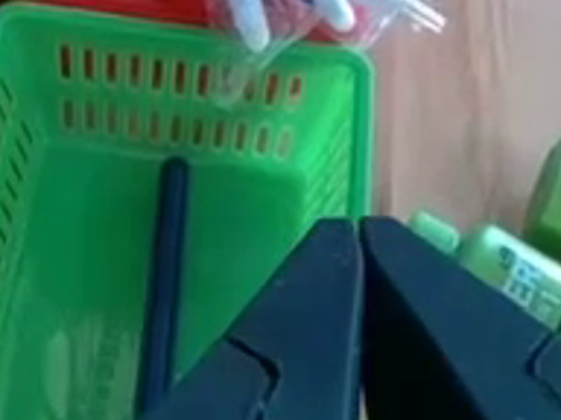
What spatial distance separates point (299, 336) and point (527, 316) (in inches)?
0.77

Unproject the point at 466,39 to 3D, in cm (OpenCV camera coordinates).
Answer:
(7.2, -6.6, 35.9)

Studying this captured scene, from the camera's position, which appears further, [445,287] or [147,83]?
[147,83]

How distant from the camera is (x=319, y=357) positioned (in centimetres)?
7.2

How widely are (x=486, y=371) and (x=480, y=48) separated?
0.303m

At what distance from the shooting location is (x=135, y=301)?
297 mm

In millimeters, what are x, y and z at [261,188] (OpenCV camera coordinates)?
(-6, -8, 317)

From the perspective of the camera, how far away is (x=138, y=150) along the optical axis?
0.316 metres

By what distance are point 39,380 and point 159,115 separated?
0.088 meters

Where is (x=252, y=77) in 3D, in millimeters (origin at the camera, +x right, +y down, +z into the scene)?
(-8, -40, 284)

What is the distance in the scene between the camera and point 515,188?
0.334m

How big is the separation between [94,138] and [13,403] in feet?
0.286

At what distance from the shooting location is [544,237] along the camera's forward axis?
31.2 centimetres

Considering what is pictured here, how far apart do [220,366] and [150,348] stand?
21.8 centimetres

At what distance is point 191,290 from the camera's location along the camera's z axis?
0.300 metres

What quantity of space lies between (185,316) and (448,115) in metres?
0.122

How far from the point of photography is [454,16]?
1.192ft

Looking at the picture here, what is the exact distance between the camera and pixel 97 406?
0.927 feet

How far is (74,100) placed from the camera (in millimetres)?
299
